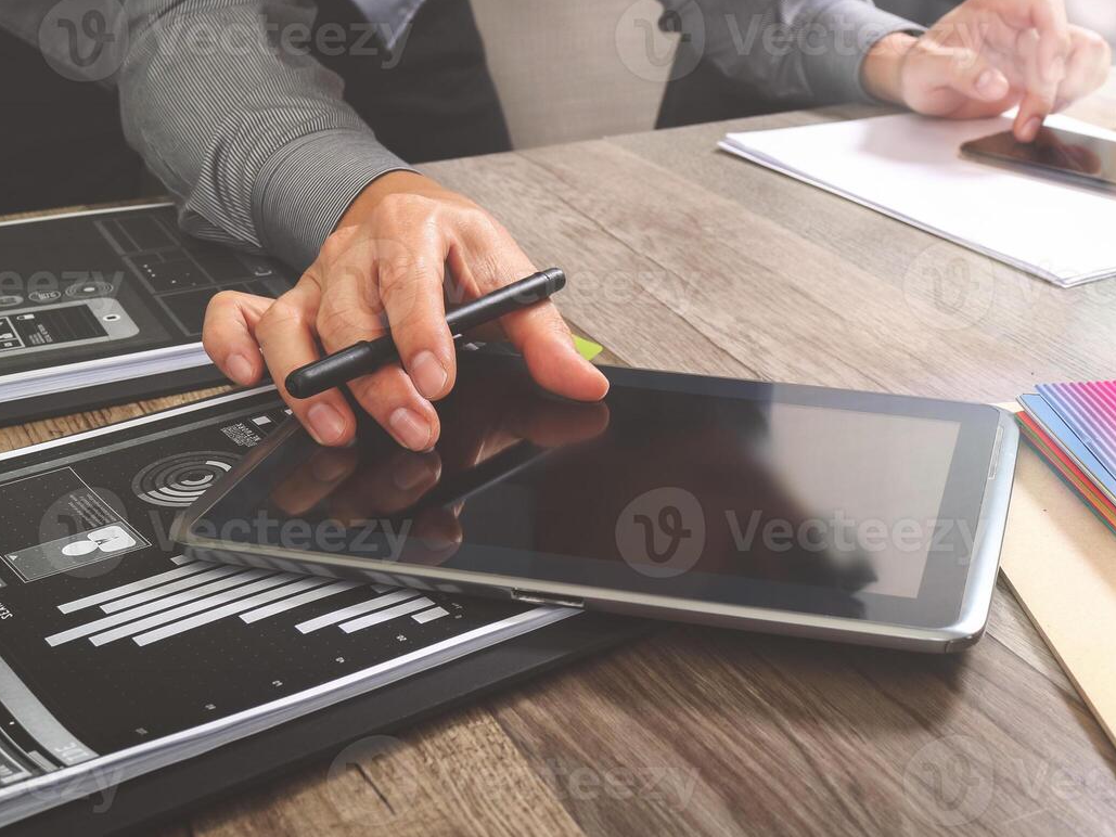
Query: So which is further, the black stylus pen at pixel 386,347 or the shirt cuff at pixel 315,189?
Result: the shirt cuff
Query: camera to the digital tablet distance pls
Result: 0.495 m
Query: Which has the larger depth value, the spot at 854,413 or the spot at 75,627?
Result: the spot at 854,413
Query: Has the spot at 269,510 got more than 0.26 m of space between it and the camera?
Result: yes
